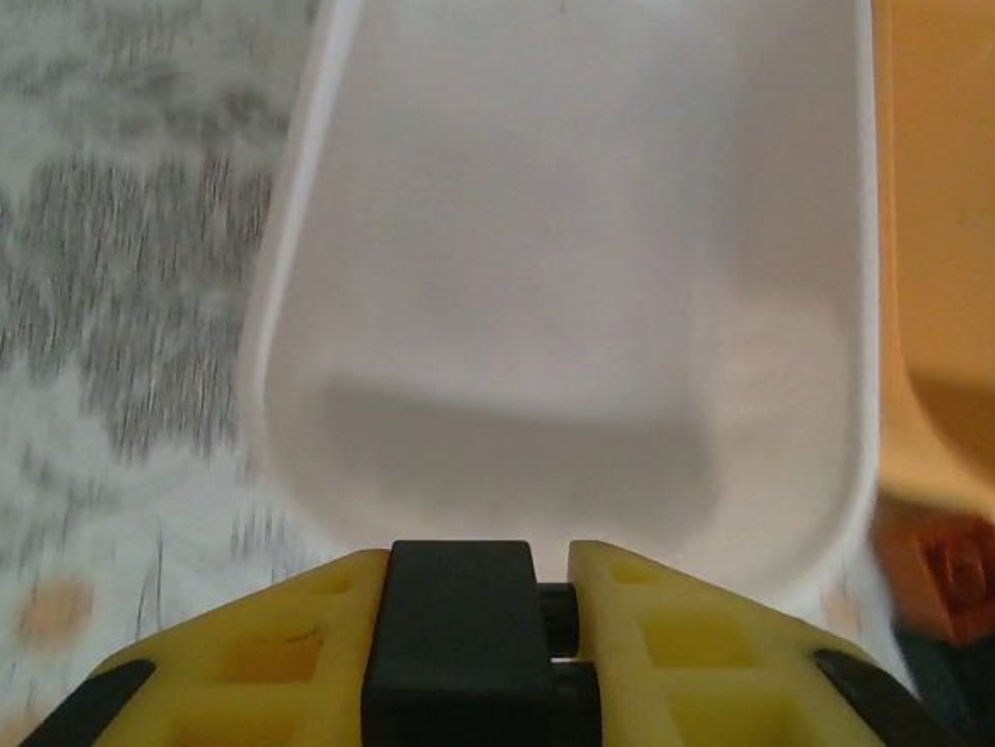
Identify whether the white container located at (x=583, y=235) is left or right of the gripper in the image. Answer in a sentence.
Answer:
Relative to my fingers, the white container located at (x=583, y=235) is on my right.
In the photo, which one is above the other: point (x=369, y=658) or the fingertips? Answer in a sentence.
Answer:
In the photo, the fingertips are above point (x=369, y=658).
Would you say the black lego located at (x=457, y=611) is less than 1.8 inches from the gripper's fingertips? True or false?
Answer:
true
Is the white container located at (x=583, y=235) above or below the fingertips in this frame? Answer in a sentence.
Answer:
In the frame, the white container located at (x=583, y=235) is above the fingertips.
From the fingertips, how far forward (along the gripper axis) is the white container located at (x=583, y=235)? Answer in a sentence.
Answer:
Depth-wise, along the approach, the white container located at (x=583, y=235) lies in front of the fingers by 167 millimeters.
